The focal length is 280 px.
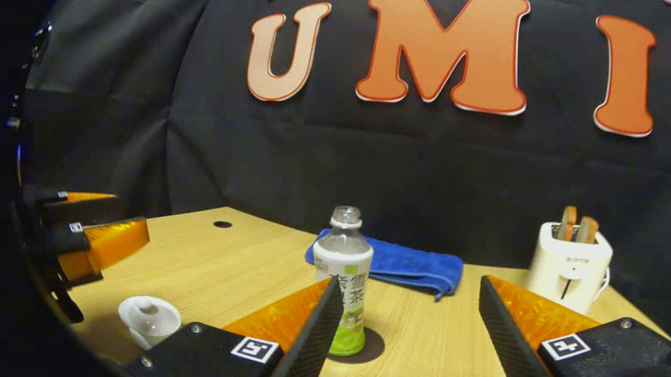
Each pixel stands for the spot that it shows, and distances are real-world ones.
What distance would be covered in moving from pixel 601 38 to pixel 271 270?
2.371ft

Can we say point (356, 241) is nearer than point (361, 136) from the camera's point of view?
Yes

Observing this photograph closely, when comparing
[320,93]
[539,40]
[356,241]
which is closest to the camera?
[356,241]

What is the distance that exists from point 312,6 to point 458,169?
548 mm

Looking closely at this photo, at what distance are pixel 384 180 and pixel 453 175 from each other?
5.03 inches

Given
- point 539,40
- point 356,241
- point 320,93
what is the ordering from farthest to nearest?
point 320,93 > point 539,40 > point 356,241

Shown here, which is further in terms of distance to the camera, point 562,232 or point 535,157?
point 535,157

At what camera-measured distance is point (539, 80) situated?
1.030ft

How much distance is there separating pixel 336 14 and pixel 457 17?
0.27 meters

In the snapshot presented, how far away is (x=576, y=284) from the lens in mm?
194

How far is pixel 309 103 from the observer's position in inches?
21.81

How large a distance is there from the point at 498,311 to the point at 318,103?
0.53m

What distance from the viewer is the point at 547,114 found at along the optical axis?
321mm

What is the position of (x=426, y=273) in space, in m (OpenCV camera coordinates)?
(0.123, 0.141, 0.359)

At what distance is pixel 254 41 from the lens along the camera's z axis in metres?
0.64

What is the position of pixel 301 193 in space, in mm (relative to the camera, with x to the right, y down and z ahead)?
(-77, 14, 608)

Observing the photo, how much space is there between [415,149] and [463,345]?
0.35m

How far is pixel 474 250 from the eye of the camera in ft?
1.43

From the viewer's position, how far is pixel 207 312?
0.28 m

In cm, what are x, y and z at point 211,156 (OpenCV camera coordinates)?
(-39.9, -10.3, 80.1)

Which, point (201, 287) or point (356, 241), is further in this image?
point (201, 287)

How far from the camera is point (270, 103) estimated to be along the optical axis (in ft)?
2.04

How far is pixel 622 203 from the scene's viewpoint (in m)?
0.27
